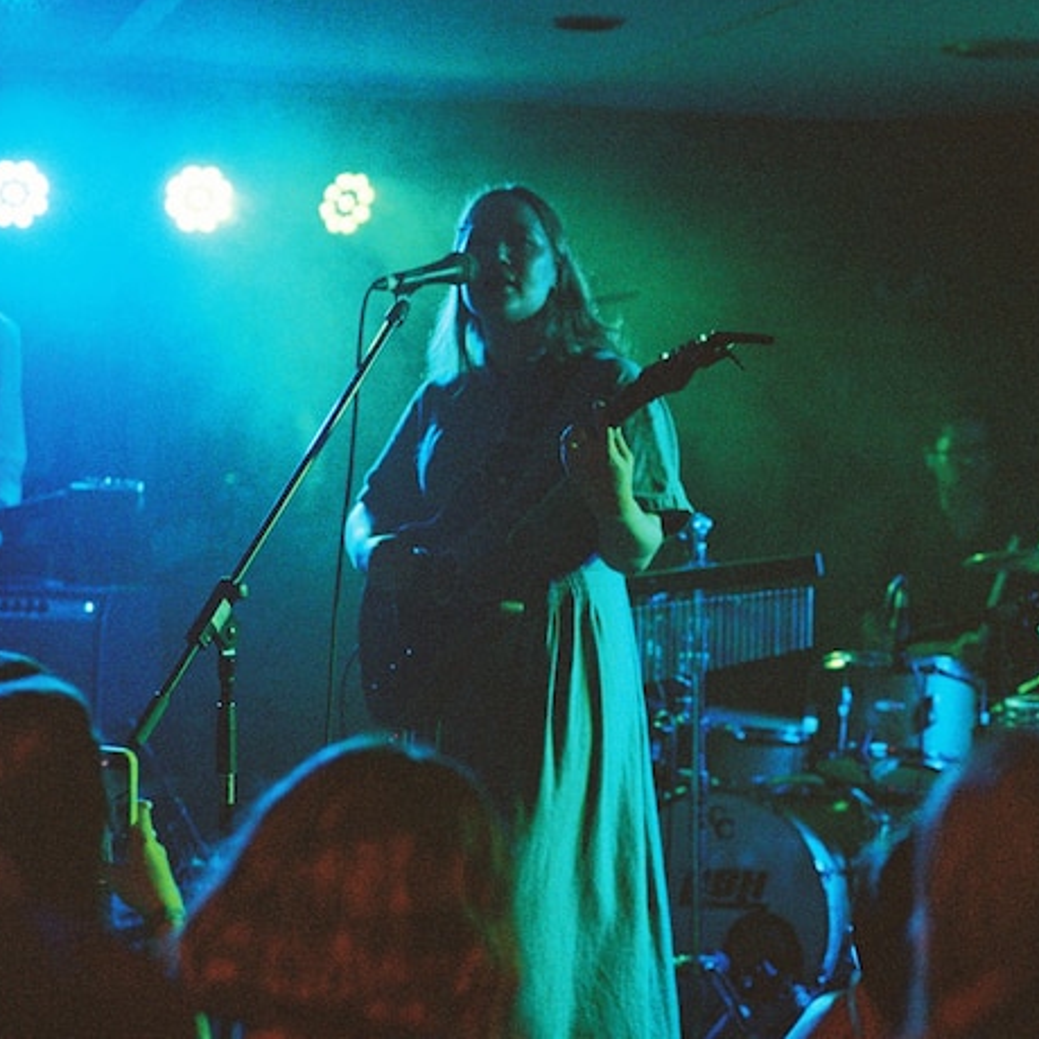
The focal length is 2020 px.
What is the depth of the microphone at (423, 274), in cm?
442.6
